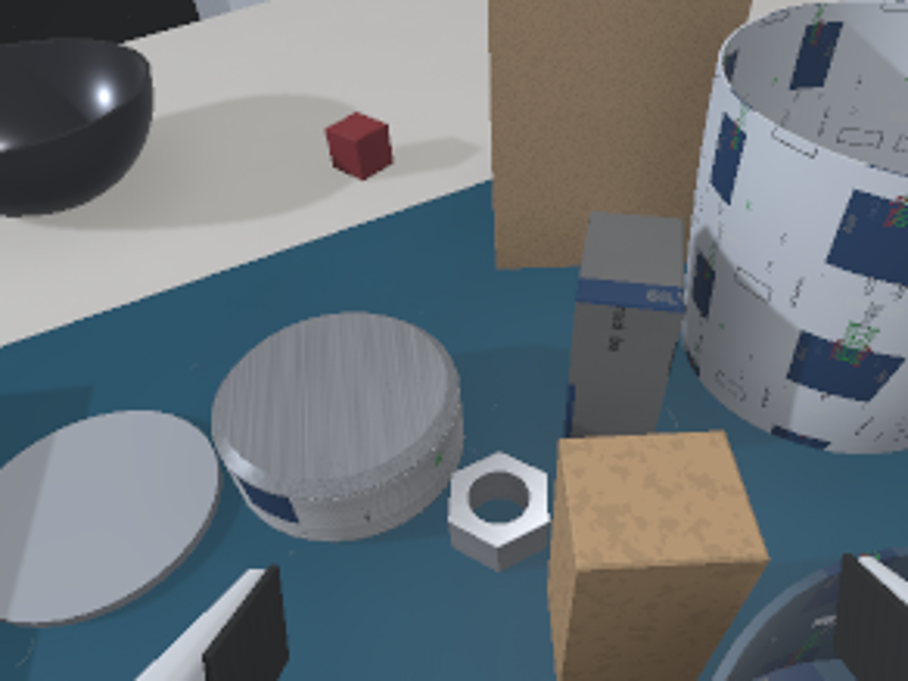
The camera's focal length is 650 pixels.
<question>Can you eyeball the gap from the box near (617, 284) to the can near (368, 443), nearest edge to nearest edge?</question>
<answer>37 mm</answer>
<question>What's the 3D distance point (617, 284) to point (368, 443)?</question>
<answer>92 mm</answer>
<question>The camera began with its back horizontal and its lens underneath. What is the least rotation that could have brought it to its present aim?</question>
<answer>47°</answer>
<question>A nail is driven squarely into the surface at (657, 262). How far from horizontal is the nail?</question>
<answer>90°</answer>
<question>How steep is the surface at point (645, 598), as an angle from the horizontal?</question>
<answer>90°</answer>
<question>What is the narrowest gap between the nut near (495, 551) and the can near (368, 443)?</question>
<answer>4 mm</answer>
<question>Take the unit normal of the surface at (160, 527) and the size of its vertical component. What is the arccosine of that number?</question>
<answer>0°</answer>
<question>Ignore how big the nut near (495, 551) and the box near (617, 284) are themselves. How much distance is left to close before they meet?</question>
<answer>25 mm</answer>
